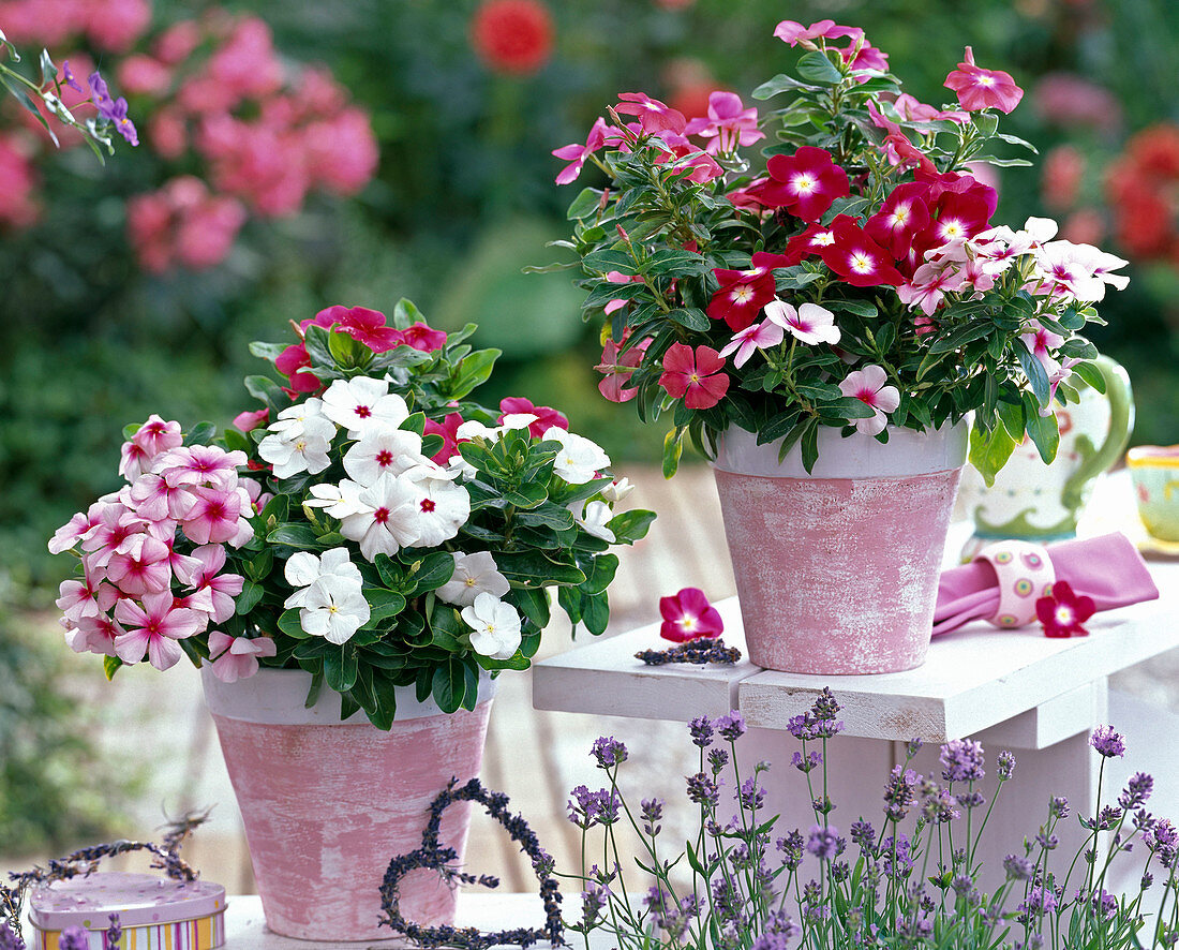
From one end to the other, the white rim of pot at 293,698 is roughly 15.0 cm.
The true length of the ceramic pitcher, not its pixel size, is 14.9 cm.
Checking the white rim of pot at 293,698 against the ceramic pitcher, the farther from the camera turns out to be the ceramic pitcher.
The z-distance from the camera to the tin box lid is 115.7 cm.
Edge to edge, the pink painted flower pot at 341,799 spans 15.6 cm.
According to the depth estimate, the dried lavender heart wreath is 116.4 cm from the camera.
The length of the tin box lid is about 10.4 cm.
